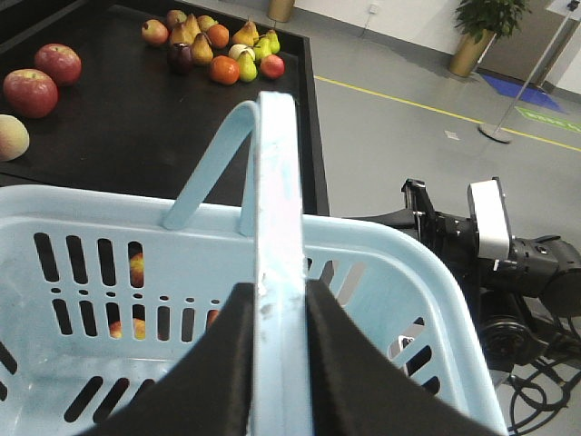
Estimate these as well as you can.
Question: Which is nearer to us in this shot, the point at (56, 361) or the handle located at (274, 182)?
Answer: The handle located at (274, 182)

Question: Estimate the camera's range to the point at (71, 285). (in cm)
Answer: 28.1 centimetres

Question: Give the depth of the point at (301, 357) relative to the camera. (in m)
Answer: 0.102 metres

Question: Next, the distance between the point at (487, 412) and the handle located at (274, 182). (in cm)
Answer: 15.1 centimetres

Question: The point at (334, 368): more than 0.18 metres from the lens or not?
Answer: No

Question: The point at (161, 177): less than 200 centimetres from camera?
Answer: Yes

